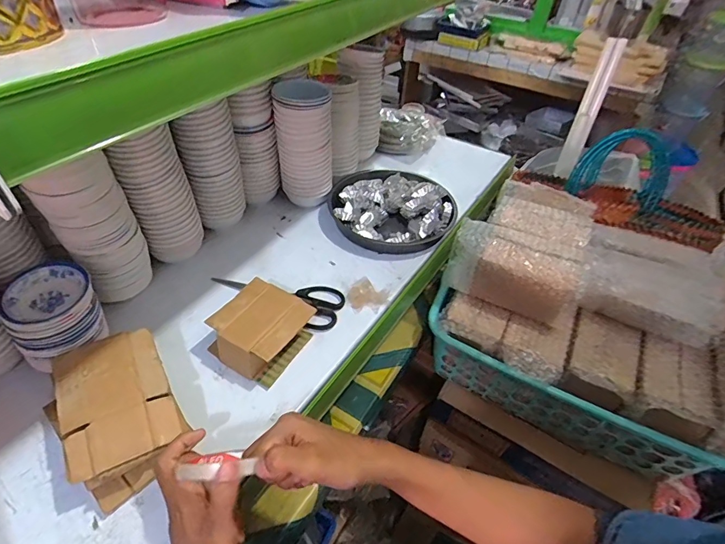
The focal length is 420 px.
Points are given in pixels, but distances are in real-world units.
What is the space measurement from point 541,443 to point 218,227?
0.63 m

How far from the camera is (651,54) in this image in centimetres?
194.7

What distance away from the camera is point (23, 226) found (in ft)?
1.49

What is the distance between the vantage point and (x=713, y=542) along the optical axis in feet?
0.99

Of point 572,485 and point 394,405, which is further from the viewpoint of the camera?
point 394,405

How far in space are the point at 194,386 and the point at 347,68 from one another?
61.2cm

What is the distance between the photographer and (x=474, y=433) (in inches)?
29.62

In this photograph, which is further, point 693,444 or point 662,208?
point 662,208

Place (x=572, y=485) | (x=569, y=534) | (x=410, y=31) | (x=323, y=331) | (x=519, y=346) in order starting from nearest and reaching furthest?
(x=569, y=534) → (x=323, y=331) → (x=519, y=346) → (x=572, y=485) → (x=410, y=31)

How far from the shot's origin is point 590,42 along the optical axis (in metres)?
1.98

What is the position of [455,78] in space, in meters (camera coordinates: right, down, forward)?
(0.498, -1.057, 2.331)

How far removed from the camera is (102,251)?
485 mm

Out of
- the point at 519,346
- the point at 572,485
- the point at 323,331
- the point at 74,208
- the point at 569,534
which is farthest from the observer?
the point at 572,485

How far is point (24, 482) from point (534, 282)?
645 millimetres

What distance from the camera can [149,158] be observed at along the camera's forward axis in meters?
0.49

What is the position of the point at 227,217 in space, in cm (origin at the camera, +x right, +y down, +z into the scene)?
(-22.3, -9.0, 67.0)

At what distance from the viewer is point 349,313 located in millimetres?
576

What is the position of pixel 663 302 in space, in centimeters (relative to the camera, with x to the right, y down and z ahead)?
(41.5, 4.3, 61.9)

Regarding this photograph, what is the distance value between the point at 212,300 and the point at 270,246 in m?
0.14

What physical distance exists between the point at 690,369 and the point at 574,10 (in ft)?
6.71

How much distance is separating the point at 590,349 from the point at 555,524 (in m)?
0.32

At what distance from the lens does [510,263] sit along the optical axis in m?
0.62

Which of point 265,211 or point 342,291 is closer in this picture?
point 342,291
